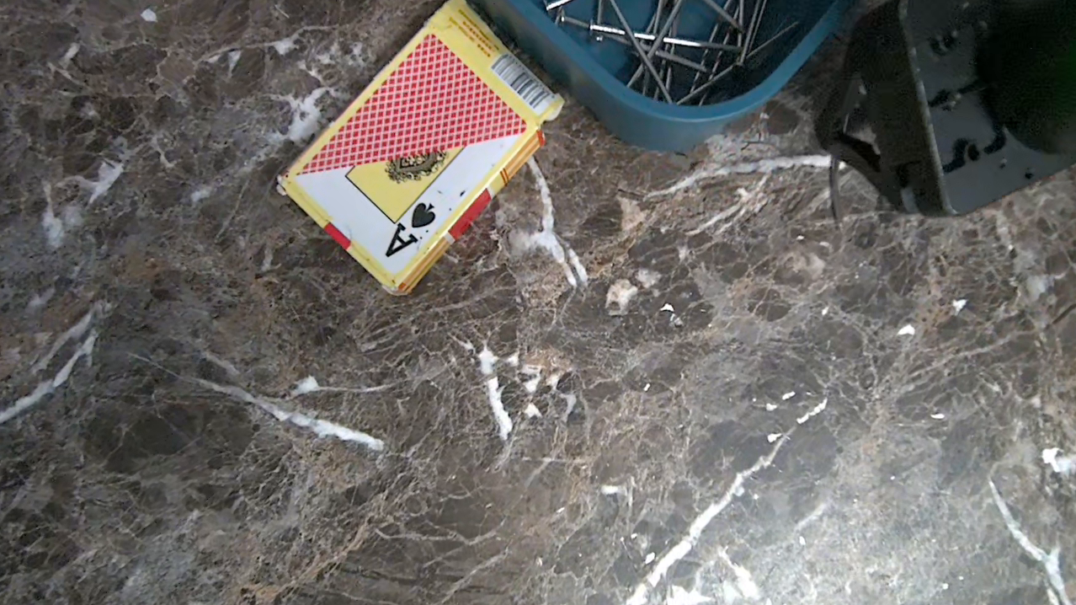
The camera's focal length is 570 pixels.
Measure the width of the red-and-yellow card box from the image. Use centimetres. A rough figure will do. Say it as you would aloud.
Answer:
Seven centimetres.
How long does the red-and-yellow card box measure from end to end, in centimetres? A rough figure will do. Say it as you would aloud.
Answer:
Eleven centimetres.
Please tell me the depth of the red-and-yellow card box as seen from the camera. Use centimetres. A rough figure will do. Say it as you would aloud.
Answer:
Twenty-four centimetres.
